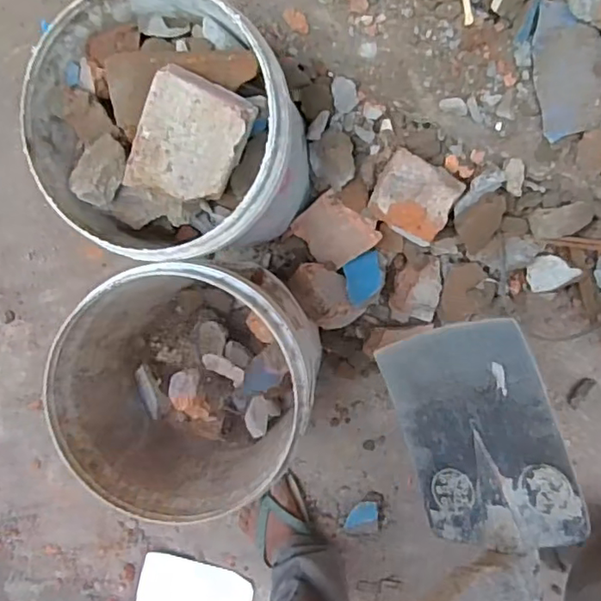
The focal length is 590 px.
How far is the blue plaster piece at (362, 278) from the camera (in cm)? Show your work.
Endpoints: (357, 257), (369, 302)
Physical size ≈ 7.4 cm
Size in pixels = √((369 - 357)² + (302 - 257)²) = 47 px
Distance from the camera = focal length · physical size / size in pixels = 590 · 7.4 / 47 = 92.9 cm
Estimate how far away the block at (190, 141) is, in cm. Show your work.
Endpoints: (205, 78), (164, 196)
Physical size ≈ 13.7 cm
Size in pixels = √((205 - 164)² + (196 - 78)²) = 125 px
Distance from the camera = focal length · physical size / size in pixels = 590 · 13.7 / 125 = 64.7 cm
